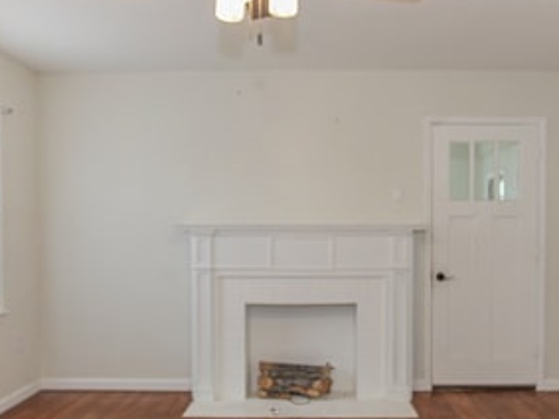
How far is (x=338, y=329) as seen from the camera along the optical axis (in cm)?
470

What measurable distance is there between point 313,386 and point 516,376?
1663 mm

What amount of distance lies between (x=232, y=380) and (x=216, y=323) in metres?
0.44

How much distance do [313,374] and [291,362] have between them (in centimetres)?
25

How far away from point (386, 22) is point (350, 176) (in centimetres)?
140

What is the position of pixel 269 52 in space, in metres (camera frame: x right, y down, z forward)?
(-0.06, -1.09, 4.36)

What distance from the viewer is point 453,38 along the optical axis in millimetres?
3950

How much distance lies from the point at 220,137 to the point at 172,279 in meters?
1.18

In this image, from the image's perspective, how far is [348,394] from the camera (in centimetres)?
454

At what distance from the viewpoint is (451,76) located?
477 cm

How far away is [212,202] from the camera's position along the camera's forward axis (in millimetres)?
4836

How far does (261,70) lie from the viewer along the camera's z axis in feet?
15.8

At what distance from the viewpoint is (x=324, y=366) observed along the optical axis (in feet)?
15.1

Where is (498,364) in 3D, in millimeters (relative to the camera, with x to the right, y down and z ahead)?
(1758, 1244, 4670)

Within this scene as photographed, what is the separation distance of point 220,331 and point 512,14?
2.85m

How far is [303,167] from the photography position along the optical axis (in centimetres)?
482

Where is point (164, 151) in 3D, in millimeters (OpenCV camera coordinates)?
(-892, -446, 4870)

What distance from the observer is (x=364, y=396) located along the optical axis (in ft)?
14.4
